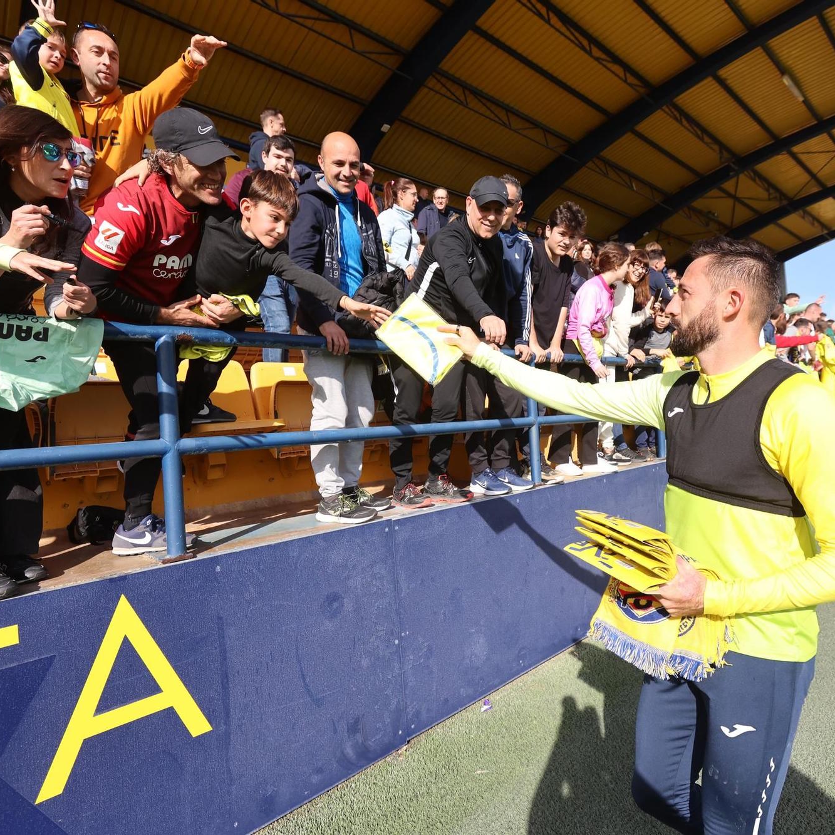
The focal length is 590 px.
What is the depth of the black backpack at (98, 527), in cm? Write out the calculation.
Opposite edges: (67, 525), (119, 525)
Actual span ≈ 24.1 cm
Span in pixels = 119 - 67 = 52 px
Distance = focal length * actual span / span in pixels = 590 * 24.1 / 52 = 273.4 cm
